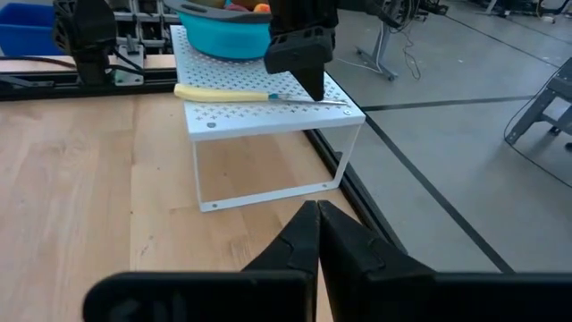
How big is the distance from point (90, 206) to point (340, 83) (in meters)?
2.580

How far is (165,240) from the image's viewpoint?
35.5 cm

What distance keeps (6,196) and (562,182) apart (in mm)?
2844

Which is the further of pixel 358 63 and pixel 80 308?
pixel 358 63

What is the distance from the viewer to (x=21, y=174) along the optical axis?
395 mm

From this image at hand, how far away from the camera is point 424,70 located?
10.607 ft

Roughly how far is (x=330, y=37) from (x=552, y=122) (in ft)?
9.604

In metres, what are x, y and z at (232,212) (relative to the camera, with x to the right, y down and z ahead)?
(-0.075, 0.068, 0.399)

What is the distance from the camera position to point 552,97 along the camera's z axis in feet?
6.463

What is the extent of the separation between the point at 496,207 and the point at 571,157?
3.802 feet

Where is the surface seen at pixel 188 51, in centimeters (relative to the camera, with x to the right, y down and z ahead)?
(-15.2, -17.1, 44.0)

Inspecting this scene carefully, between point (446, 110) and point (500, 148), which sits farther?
point (446, 110)

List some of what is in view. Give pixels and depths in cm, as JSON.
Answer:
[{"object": "rack", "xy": [267, 121], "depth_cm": 33.3}, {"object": "knife", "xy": [255, 95], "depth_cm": 35.3}]

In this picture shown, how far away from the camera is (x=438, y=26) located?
461.8 cm

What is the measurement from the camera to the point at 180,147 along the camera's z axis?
1.578ft

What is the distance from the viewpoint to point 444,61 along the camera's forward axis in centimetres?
350.3

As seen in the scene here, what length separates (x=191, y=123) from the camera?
0.310 meters

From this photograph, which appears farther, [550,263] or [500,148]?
[500,148]
